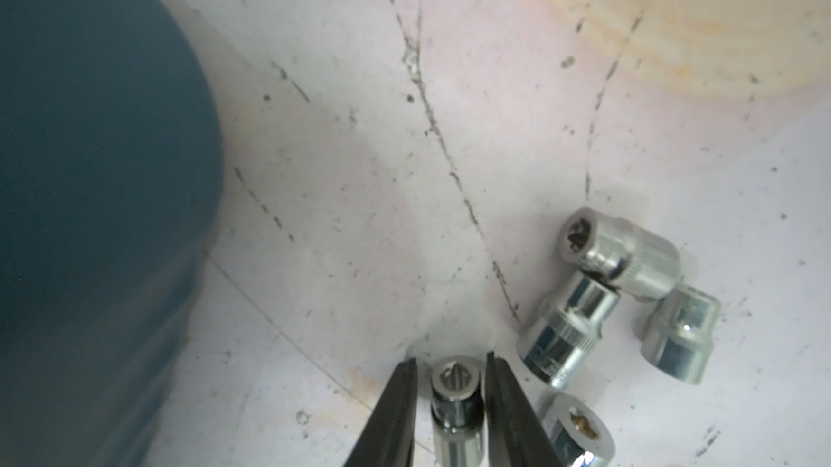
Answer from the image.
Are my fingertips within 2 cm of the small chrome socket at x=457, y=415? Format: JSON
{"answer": true}
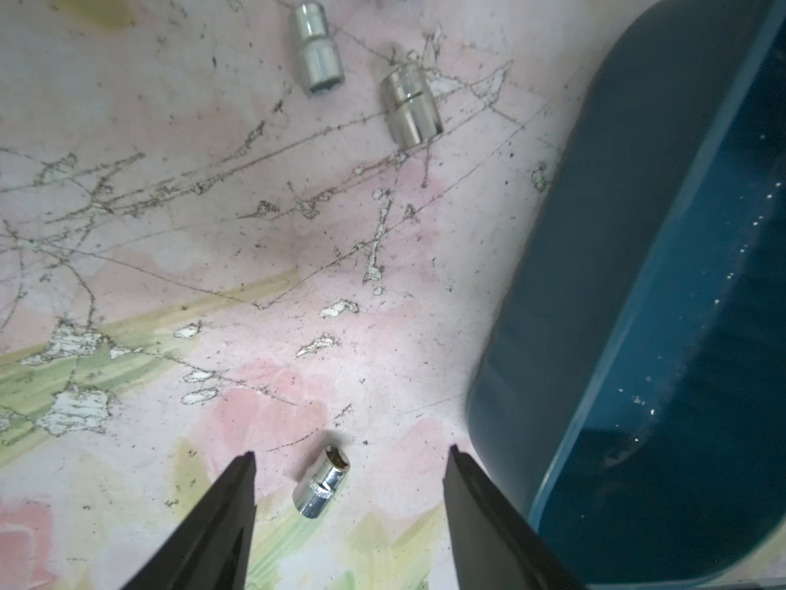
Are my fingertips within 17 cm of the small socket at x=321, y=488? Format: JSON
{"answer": true}
